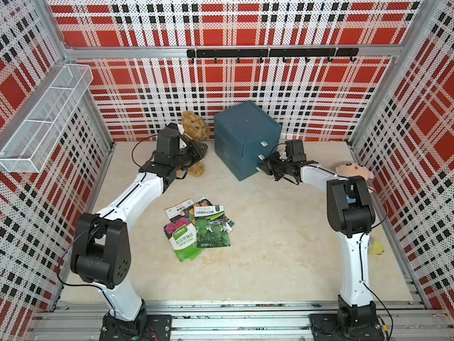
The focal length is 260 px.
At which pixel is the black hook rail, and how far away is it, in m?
(352, 53), 0.909 m
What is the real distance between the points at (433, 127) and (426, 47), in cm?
26.6
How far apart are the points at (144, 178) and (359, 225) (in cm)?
52.7
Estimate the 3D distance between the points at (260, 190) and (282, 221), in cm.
15.7
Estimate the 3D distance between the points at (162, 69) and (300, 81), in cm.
55.0
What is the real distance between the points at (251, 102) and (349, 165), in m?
0.48
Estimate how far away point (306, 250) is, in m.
0.91
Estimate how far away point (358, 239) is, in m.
0.62
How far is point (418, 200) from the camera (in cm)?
87.6
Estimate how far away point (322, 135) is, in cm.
126.0
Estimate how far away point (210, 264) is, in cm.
87.3
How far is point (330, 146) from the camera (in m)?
1.23
